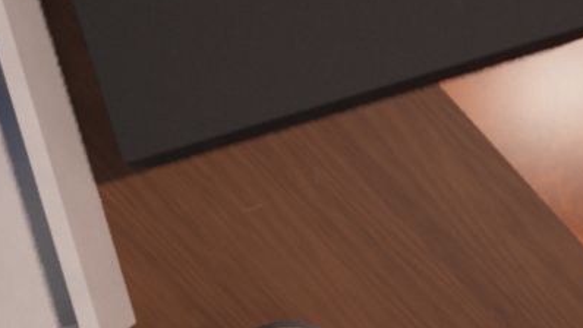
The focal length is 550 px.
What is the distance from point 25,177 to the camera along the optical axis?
0.281 m

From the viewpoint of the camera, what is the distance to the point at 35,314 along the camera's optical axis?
0.913 ft

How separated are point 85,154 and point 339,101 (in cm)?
13.2

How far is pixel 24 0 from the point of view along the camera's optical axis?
26.5 cm

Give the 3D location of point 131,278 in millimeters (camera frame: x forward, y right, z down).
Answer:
(282, -81, 58)

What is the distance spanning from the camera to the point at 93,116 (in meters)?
0.285

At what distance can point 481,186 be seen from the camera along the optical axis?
11.08 inches

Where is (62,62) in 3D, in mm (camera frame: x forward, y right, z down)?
(286, -114, -50)

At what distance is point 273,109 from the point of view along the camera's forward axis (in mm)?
238

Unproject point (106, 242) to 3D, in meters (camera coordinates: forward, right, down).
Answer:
(0.274, -0.090, 0.039)

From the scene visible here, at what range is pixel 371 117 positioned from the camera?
0.929 feet

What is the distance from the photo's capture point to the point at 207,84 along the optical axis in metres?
0.238

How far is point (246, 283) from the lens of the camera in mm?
281
